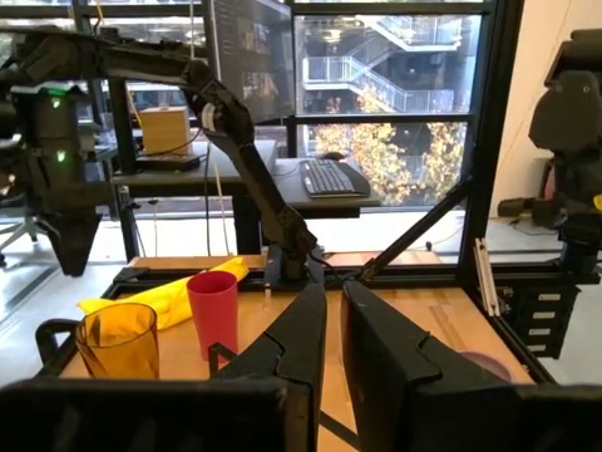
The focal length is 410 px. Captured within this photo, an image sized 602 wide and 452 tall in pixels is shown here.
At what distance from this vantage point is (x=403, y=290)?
2.795 ft

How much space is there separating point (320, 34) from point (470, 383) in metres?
3.518

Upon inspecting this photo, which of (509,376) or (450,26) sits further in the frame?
(450,26)

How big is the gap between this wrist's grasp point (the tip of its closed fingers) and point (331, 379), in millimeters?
538

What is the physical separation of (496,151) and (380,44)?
2.821m

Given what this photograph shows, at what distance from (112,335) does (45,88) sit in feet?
1.006

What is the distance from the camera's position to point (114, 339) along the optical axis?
526 millimetres

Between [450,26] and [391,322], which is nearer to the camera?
[391,322]

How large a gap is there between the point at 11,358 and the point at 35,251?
1.516 metres

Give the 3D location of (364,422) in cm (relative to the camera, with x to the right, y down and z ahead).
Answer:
(1.3, 3.9, 8.0)

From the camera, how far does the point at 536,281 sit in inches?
33.46

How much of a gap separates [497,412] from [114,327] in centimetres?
56.6

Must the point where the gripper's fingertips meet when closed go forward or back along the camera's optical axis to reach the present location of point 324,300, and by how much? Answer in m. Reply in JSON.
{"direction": "back", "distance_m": 0.019}

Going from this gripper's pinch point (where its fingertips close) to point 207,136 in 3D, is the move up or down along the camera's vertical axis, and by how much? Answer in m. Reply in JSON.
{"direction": "up", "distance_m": 0.164}

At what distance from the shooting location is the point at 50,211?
0.417 metres

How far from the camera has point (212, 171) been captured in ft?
3.984

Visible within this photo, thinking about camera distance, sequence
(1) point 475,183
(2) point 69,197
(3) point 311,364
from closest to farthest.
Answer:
(3) point 311,364 < (2) point 69,197 < (1) point 475,183

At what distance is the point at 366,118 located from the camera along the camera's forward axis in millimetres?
3413

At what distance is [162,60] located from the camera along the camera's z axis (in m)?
0.522

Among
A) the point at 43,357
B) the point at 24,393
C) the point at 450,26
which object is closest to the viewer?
the point at 24,393

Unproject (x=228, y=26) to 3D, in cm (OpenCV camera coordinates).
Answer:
(-17.6, -48.4, 98.7)

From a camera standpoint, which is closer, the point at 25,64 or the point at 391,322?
the point at 391,322

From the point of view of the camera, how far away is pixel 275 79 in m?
1.395

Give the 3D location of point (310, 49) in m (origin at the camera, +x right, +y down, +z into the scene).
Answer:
(0.074, -1.410, 3.257)

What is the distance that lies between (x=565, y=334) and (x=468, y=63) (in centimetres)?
298.8

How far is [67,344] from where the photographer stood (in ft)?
2.127

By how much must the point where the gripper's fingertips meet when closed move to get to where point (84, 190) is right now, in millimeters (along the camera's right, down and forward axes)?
(-231, -57, 302)
